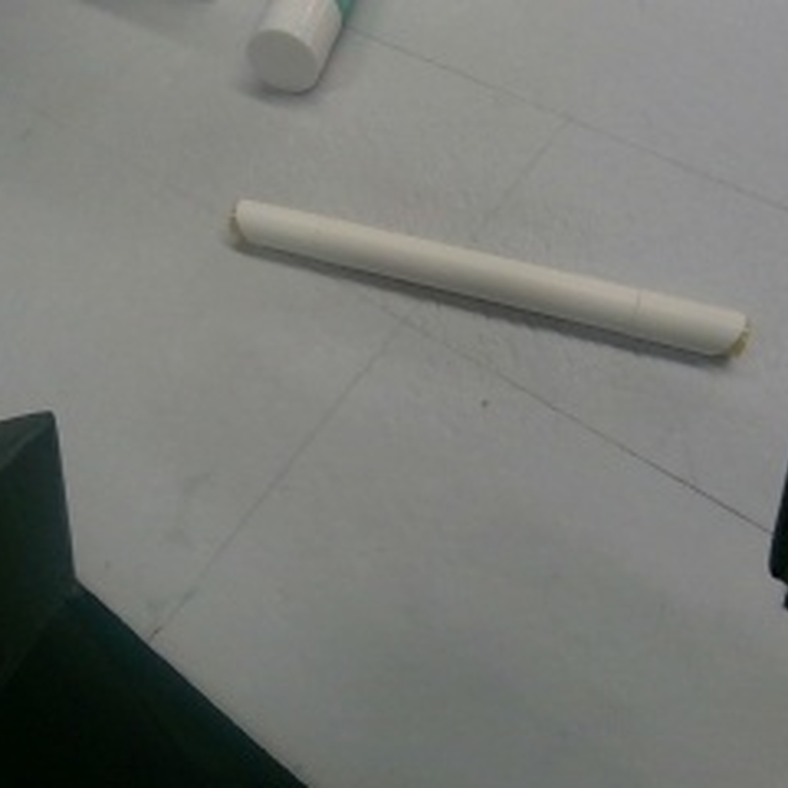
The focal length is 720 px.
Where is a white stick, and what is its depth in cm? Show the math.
Location: (704, 329)
Opposite edges: (233, 218), (744, 338)
Size in the image = sqrt((744 - 233)**2 + (338 - 218)**2) = 525 px
True size ~ 14.7 cm
Distance = focal length * true size / size in the image = 720 * 14.7 / 525 = 20.2 cm
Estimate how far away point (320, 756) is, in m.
0.16
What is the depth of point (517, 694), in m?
0.16
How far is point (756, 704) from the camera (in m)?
0.16
